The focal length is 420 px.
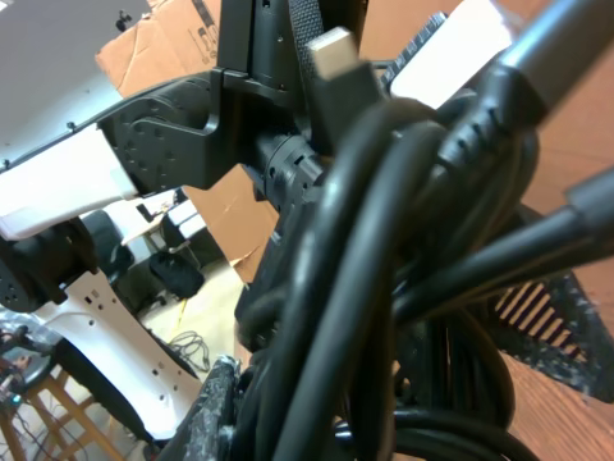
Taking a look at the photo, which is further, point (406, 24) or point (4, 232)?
point (406, 24)

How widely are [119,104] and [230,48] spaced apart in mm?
88

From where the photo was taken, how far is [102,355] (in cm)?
40.9

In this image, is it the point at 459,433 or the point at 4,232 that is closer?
the point at 459,433

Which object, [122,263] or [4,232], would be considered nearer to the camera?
[4,232]

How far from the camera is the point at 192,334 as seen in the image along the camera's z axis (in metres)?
2.88

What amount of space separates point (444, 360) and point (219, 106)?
0.562 feet

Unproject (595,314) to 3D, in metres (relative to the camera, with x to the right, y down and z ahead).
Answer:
(0.109, 0.032, 0.167)

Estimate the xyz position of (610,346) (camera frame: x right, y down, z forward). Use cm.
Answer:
(11.1, 4.3, 16.2)

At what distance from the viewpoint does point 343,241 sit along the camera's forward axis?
65mm

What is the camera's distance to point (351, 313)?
61mm

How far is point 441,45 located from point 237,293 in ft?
10.04

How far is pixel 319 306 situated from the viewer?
6.3 cm

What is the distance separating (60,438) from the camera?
75.70 inches

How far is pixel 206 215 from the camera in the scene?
97.1 cm

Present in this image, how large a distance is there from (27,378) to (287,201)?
76.62 inches

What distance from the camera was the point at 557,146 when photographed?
90.7 centimetres

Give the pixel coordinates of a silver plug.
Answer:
(331, 51)
